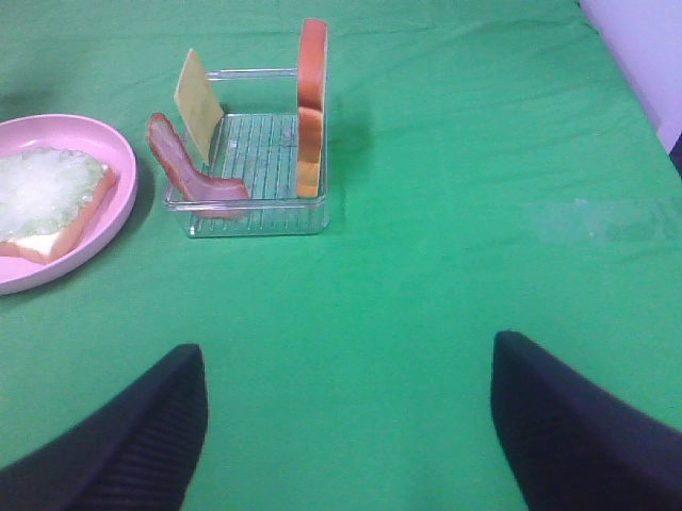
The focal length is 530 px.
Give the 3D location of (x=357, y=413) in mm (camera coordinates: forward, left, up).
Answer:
(361, -11, -120)

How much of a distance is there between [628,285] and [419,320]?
169 millimetres

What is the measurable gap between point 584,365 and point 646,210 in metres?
0.179

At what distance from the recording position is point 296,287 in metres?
0.430

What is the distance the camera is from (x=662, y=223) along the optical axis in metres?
0.465

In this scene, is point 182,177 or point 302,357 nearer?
point 302,357

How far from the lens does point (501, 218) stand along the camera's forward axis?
473 mm

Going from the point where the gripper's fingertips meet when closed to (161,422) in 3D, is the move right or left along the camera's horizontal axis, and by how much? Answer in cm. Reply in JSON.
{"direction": "left", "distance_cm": 3.1}

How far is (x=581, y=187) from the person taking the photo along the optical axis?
19.50 inches

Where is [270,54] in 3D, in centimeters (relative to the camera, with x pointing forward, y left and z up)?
(65.4, 8.6, 22.2)

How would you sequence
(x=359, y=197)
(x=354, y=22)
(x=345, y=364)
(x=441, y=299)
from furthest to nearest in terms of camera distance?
(x=354, y=22) > (x=359, y=197) > (x=441, y=299) > (x=345, y=364)

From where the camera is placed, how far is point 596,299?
0.415m

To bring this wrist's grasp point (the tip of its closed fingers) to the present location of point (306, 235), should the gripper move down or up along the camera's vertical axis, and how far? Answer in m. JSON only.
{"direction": "up", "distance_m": 0.032}

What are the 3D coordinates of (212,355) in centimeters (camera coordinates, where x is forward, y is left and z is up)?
(39.2, 9.4, -8.7)

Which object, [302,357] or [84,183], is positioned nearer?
[302,357]

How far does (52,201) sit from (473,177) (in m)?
0.376

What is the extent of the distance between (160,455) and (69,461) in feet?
0.070

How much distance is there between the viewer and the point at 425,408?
36.1 centimetres

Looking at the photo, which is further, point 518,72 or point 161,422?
point 518,72

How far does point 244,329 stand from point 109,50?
452 mm

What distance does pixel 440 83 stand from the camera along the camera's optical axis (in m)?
0.607

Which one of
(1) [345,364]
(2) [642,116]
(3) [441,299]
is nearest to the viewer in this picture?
(1) [345,364]

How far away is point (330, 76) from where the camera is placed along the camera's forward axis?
623mm

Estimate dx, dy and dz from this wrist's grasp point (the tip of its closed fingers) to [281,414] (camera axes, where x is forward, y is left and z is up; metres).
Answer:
(0.241, 0.040, -0.089)

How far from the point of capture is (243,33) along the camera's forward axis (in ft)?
2.251

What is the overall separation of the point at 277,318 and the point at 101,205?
0.202 m

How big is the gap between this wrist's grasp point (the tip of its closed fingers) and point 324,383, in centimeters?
26.5
